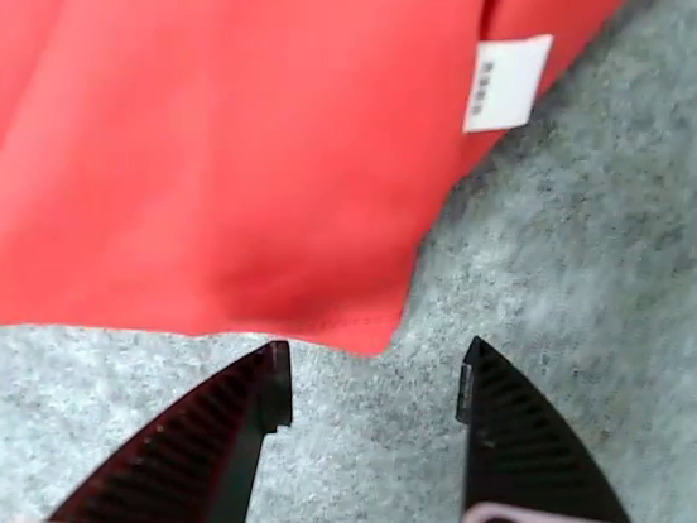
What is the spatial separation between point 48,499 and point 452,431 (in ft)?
0.402

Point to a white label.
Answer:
(505, 82)

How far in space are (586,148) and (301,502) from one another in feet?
0.412

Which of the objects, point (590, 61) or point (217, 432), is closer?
point (217, 432)

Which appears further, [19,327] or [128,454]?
[19,327]

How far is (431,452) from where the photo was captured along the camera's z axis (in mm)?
171

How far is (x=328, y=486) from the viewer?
0.560 feet

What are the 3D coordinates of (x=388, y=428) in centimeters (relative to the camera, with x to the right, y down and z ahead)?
(1.1, 4.8, 16.5)

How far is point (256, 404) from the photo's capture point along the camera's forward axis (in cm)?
11.4

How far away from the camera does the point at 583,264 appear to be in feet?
0.496

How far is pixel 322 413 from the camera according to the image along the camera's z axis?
16.1 cm

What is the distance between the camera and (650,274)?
6.05 inches

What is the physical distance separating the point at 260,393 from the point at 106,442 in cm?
7.4

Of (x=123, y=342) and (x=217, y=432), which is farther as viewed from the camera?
(x=123, y=342)

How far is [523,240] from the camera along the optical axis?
0.484ft

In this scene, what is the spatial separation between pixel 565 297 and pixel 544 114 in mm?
49

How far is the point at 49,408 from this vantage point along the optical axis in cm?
15.7

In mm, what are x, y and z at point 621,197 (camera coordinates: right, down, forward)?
(66, -15, 145)
